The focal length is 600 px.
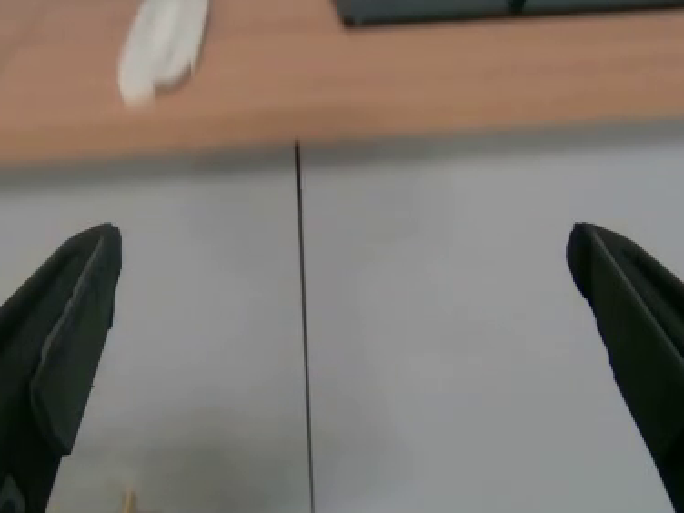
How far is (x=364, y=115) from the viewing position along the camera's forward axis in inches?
11.05

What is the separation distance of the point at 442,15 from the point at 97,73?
19.3 centimetres

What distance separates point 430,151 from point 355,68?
67mm

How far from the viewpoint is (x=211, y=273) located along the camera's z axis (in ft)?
1.254

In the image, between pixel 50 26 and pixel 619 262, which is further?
pixel 50 26

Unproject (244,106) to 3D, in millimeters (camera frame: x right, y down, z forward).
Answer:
(-46, -70, 273)

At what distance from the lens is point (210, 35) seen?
0.322 metres

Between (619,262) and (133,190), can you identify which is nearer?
(619,262)

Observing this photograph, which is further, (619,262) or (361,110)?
(361,110)

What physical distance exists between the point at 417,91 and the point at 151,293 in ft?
0.714

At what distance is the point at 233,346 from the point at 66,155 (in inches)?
8.07

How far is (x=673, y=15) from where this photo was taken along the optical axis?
0.351 meters

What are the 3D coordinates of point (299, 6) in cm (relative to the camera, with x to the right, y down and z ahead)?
(-2.6, -14.9, 34.8)

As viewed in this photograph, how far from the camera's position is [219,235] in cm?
36.3

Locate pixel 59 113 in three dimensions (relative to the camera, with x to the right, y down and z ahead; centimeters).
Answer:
(-13.3, -6.7, 26.9)

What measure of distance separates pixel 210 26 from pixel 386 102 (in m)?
0.122

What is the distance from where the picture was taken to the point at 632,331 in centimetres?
10.5

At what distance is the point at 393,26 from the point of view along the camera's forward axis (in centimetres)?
33.4

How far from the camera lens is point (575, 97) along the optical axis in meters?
0.292

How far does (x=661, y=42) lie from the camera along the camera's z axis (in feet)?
1.083
